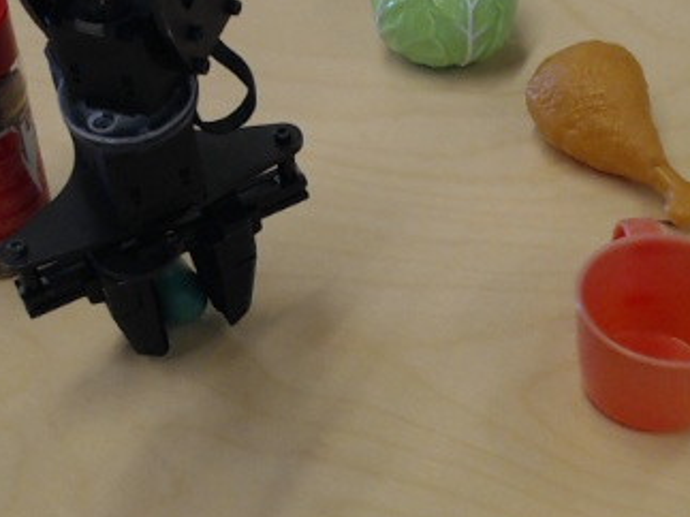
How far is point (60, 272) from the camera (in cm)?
41.7
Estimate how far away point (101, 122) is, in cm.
36.6
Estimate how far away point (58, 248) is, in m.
0.399
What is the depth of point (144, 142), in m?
0.362
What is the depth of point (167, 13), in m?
0.328
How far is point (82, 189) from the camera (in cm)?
41.2
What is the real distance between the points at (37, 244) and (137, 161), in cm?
4.6
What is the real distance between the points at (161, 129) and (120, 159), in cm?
1.8
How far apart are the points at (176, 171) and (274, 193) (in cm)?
5.1
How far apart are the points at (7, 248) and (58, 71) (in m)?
0.058
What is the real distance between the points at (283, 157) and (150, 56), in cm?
8.2
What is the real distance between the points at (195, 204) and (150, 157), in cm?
3.0
